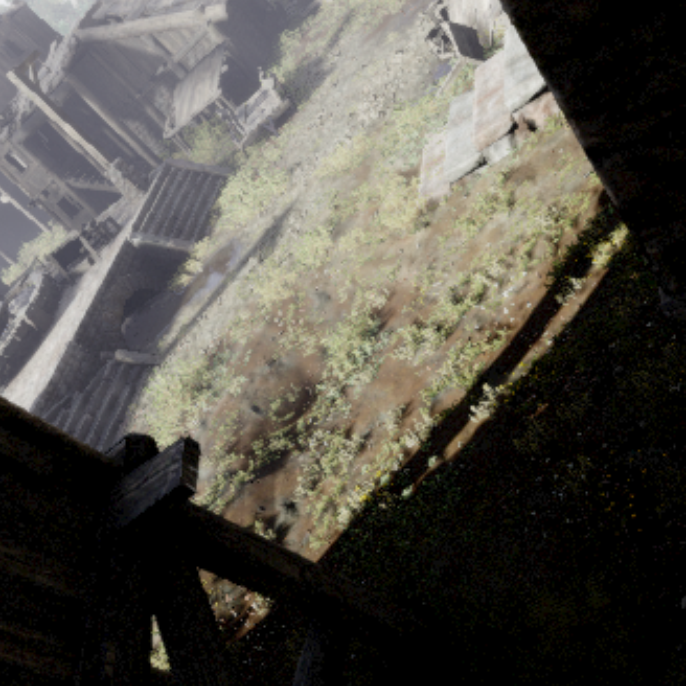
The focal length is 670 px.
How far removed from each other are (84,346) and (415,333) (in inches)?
389

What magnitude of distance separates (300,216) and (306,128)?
4.98 meters

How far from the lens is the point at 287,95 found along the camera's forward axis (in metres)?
22.7

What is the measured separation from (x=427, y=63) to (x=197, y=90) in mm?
12847

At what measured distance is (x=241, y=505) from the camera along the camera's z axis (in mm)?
10595

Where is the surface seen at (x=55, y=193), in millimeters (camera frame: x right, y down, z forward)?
(-13385, -6855, 31543)

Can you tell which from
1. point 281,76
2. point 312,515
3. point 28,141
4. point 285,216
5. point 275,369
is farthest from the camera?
point 28,141

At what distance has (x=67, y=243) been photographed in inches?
816

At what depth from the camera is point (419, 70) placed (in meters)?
16.9

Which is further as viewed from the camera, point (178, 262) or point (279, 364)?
point (178, 262)

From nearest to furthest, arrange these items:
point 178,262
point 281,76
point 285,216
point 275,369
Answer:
point 275,369 → point 285,216 → point 178,262 → point 281,76

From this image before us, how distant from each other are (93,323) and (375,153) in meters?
8.37

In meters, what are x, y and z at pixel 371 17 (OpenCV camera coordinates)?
(0.82, -9.94, 22.24)

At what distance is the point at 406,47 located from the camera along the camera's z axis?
60.7ft

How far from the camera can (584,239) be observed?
8.93 meters

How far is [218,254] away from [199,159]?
8357mm

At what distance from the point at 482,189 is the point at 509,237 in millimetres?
1984

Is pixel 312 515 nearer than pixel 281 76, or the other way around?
pixel 312 515

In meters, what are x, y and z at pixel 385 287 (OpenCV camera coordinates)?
(0.78, -0.99, 12.73)

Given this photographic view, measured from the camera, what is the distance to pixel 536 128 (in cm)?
1158

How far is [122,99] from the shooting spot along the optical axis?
97.9 feet

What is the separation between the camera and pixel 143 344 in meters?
18.1

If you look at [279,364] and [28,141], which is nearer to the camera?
[279,364]
